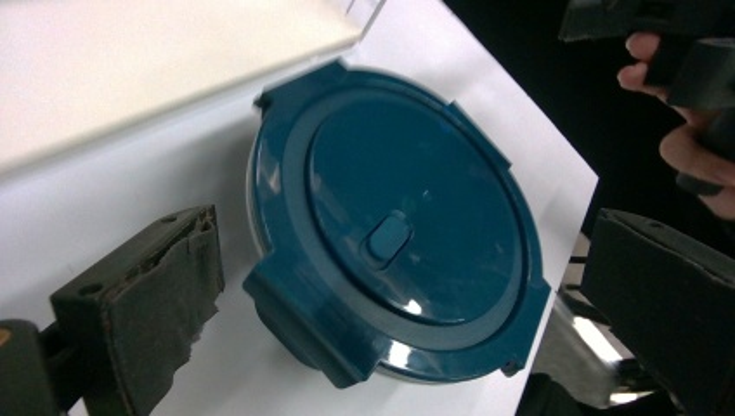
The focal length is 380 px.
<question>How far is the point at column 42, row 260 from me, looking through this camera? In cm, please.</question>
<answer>around 14.5 centimetres</answer>
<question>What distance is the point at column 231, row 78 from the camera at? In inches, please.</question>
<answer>around 8.4 inches</answer>
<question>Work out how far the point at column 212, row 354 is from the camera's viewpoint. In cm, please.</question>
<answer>around 15.9 centimetres</answer>
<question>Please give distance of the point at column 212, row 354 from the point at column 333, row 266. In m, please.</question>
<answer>around 0.076 metres</answer>
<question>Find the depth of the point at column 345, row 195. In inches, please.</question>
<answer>around 5.6 inches</answer>
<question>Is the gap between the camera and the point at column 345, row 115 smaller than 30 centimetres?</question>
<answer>yes</answer>
